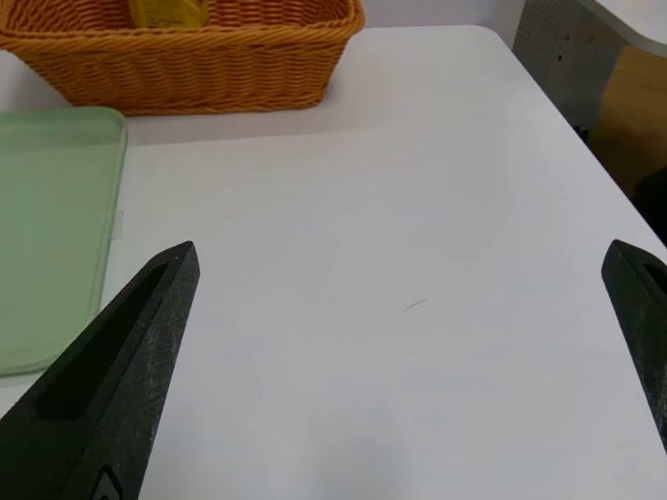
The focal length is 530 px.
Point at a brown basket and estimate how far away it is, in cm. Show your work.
Position in the image: (252, 63)
Endpoints: (1, 48), (343, 48)
Apparent span = 343 - 1 = 342 px
Physical span ≈ 25.4 cm
Distance = focal length · physical span / apparent span = 530 · 25.4 / 342 = 39.4 cm
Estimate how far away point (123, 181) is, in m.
0.418
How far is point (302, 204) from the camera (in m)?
0.410
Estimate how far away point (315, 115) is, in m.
0.491
